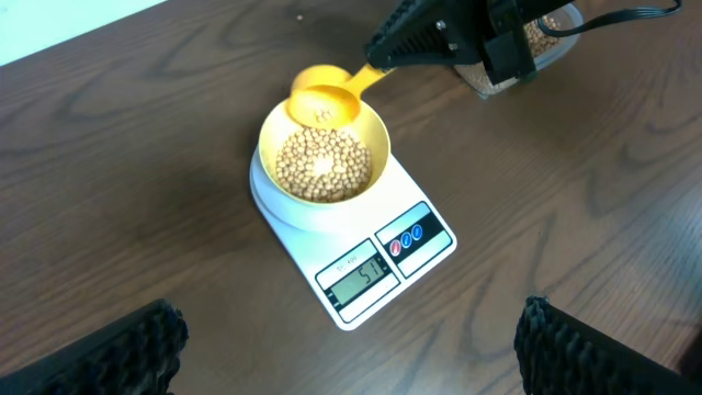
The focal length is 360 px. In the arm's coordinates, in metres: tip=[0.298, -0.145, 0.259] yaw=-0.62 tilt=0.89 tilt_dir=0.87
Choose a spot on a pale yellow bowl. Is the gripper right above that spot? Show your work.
Pale yellow bowl: pixel (279, 126)
Spot straight below the gripper: (322, 349)
Error right in the image ≈ -0.052 m
Error up in the image ≈ 0.191 m
Image right, in the arm's axes = (cos(yaw), sin(yaw)) = (cos(-0.62), sin(-0.62)) = (0.814, -0.581)
Image up, in the arm's axes = (-sin(yaw), cos(yaw)) = (0.581, 0.814)
Move = error right · image right + error up · image up = -0.052 · (0.814, -0.581) + 0.191 · (0.581, 0.814) = (0.069, 0.186) m
Goal = tip + move = (0.298, -0.145) + (0.069, 0.186) = (0.367, 0.041) m
Length of the move = √(0.069² + 0.186²) = 0.198 m
Lined up (within 0.02 m)? 0.198 ≥ 0.02, so no
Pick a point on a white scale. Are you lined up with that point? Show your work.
White scale: pixel (364, 246)
Spot straight below the gripper: (322, 349)
Error right in the image ≈ 0.037 m
Error up in the image ≈ 0.094 m
Image right, in the arm's axes = (cos(yaw), sin(yaw)) = (cos(-0.62), sin(-0.62)) = (0.814, -0.581)
Image up, in the arm's axes = (-sin(yaw), cos(yaw)) = (0.581, 0.814)
Move = error right · image right + error up · image up = 0.037 · (0.814, -0.581) + 0.094 · (0.581, 0.814) = (0.085, 0.055) m
Goal = tip + move = (0.298, -0.145) + (0.085, 0.055) = (0.383, -0.090) m
Length of the move = √(0.085² + 0.055²) = 0.101 m
Lined up (within 0.02 m)? 0.101 ≥ 0.02, so no
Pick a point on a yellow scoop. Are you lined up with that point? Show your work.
Yellow scoop: pixel (325, 97)
Spot straight below the gripper: (322, 349)
Error right in the image ≈ -0.010 m
Error up in the image ≈ 0.204 m
Image right, in the arm's axes = (cos(yaw), sin(yaw)) = (cos(-0.62), sin(-0.62)) = (0.814, -0.581)
Image up, in the arm's axes = (-sin(yaw), cos(yaw)) = (0.581, 0.814)
Move = error right · image right + error up · image up = -0.010 · (0.814, -0.581) + 0.204 · (0.581, 0.814) = (0.110, 0.172) m
Goal = tip + move = (0.298, -0.145) + (0.110, 0.172) = (0.408, 0.027) m
Length of the move = √(0.110² + 0.172²) = 0.204 m
Lined up (within 0.02 m)? 0.204 ≥ 0.02, so no
